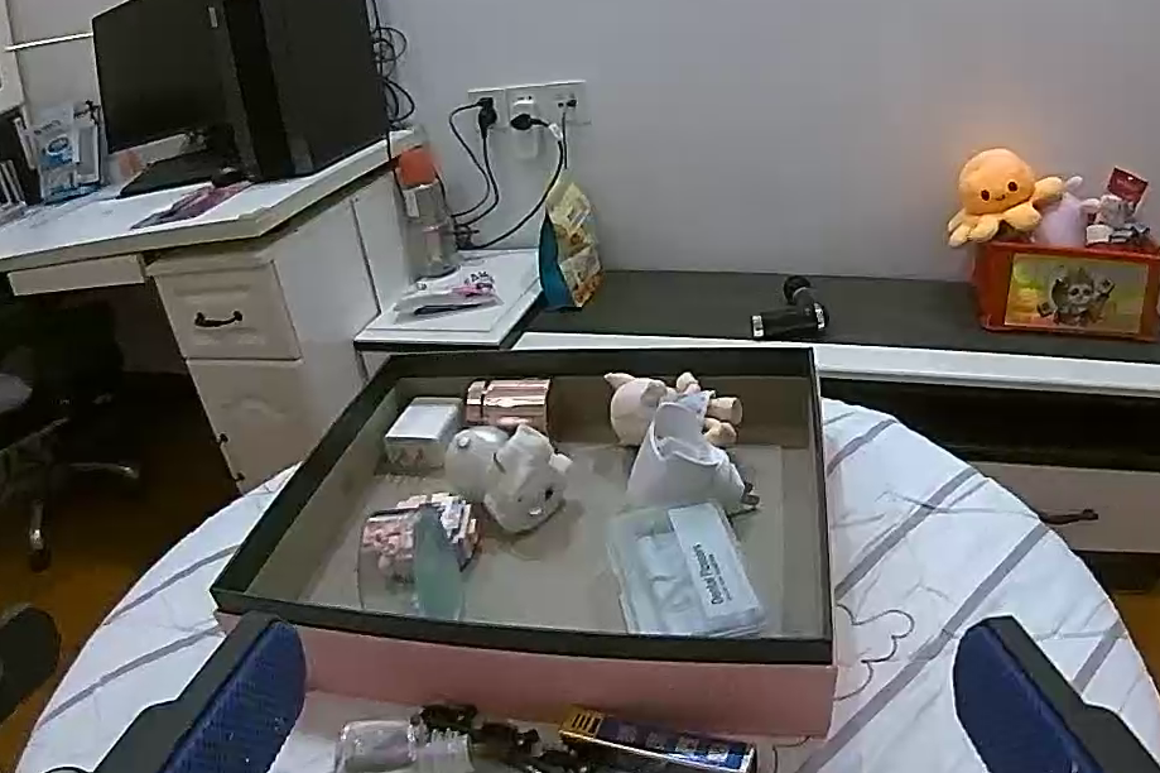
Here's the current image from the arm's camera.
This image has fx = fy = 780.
Would you mind estimating how wide the white figurine seen at [515, 470] is (metres)? Tell me briefly.
The physical width of the white figurine seen at [515, 470] comes out to 0.069 metres.
